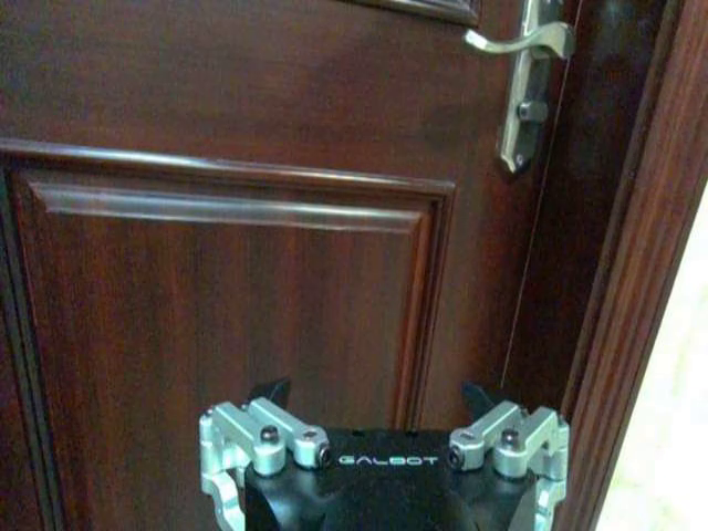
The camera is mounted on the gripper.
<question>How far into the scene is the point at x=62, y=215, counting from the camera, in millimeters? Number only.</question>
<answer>325</answer>
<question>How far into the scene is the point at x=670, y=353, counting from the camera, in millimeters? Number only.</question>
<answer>396</answer>
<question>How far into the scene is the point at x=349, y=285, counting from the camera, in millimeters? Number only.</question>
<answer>407</answer>
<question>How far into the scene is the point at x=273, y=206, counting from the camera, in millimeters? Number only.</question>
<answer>365</answer>
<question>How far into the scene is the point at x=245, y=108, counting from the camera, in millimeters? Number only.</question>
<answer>336</answer>
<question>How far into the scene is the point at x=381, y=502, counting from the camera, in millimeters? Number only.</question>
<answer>116</answer>
